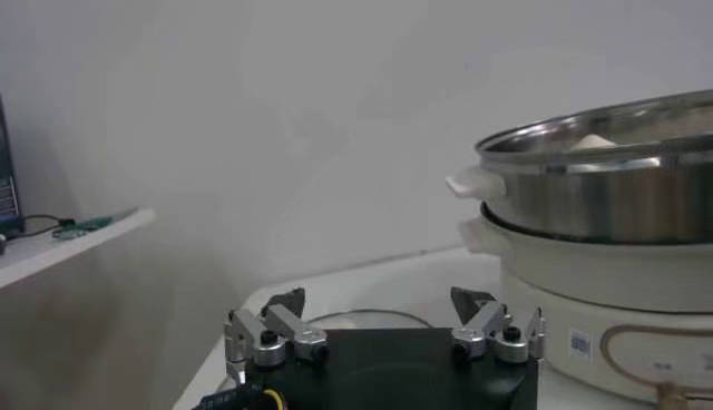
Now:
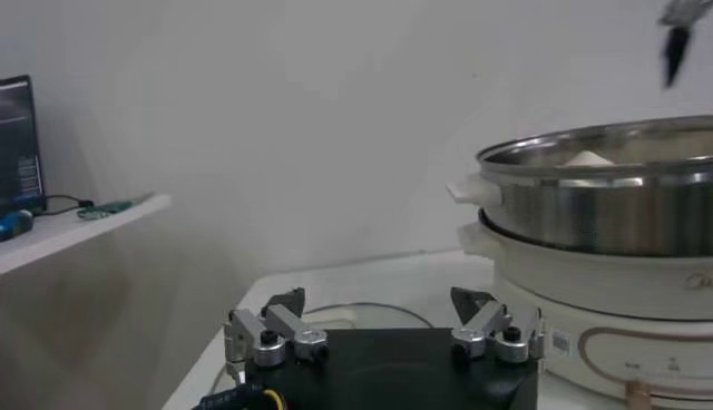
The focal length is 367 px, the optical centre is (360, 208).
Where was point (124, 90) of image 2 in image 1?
[102, 102]
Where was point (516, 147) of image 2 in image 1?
[517, 135]
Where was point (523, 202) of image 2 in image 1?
[528, 192]
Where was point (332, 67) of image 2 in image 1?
[317, 64]
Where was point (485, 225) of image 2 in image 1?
[488, 220]
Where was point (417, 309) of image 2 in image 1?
[418, 312]
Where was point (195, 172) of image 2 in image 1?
[182, 182]
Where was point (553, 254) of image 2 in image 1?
[565, 247]
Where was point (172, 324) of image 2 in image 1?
[167, 342]
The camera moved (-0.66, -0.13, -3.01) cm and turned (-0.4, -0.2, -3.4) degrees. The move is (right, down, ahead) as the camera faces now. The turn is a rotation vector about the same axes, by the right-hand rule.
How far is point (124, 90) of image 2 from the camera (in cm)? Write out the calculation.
In image 1: (102, 102)
Lens distortion: small
With the camera's turn undone = (102, 102) rotated by (0.4, 0.2, 3.4) degrees = (110, 84)
Shift in x = 110 − 124 = -14 px
Pixels from centre = 110 − 360 = -250 px
Depth = (focal length × move right − pixels from centre × move ahead) ÷ shift = (367 × (-0.66) − (-250) × (-3.01)) ÷ (-14) = (-242.22 − 752.5) ÷ (-14) = -994.72 ÷ (-14) = 71.1 cm
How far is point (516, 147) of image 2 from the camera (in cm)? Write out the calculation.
In image 1: (517, 135)
Lens distortion: small
With the camera's turn undone = (517, 135) rotated by (0.4, 0.2, 3.4) degrees = (523, 142)
Shift in x = 523 − 516 = 7 px, too small to triangulate
Depth ≈ 49.3 cm
